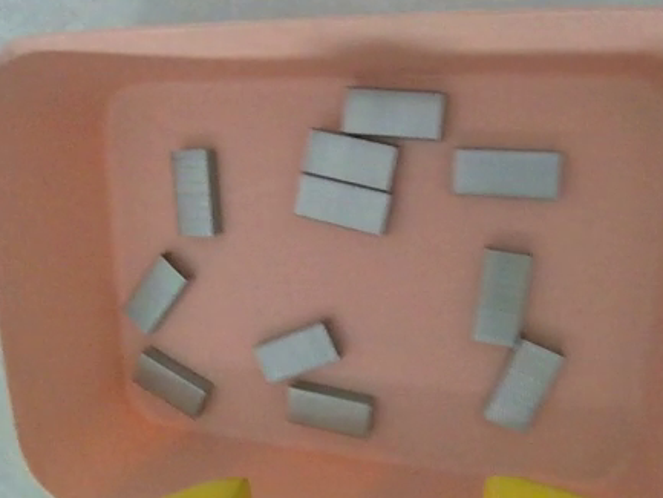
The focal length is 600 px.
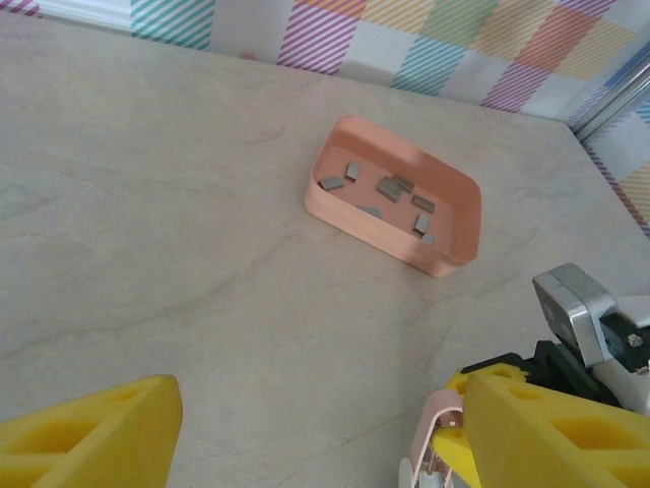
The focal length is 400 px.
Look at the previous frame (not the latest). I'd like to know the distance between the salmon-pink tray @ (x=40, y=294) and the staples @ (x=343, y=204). 92 mm or so.
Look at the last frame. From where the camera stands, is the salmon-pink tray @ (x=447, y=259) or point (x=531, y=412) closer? It's point (x=531, y=412).
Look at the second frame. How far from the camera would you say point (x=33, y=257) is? The depth is 284 mm.
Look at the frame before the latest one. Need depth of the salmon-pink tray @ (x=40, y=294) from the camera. It's about 176 mm away.
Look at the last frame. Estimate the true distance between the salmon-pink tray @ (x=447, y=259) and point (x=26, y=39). Roughly 467 mm in a straight line.
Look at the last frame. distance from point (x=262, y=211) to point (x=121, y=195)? roughly 122 mm
